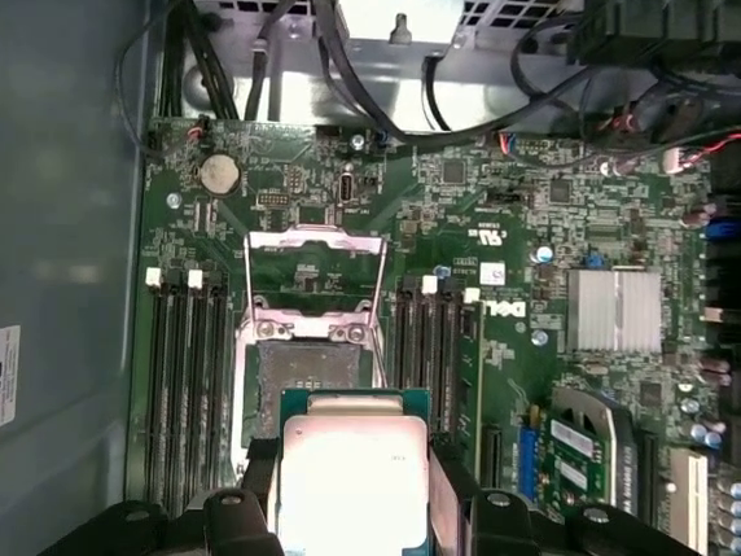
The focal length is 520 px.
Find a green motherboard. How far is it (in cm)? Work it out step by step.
Location: (477, 258)
Opposite edges: (136, 313), (703, 340)
Size in the image = sqrt((703 - 136)^2 + (340 - 313)^2) = 568 px
Physical size ≈ 30.0 cm
Depth = focal length * physical size / size in the image = 520 * 30.0 / 568 = 27.5 cm
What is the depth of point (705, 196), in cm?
27.7
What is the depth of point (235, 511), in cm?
9.9
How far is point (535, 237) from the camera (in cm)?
27.3
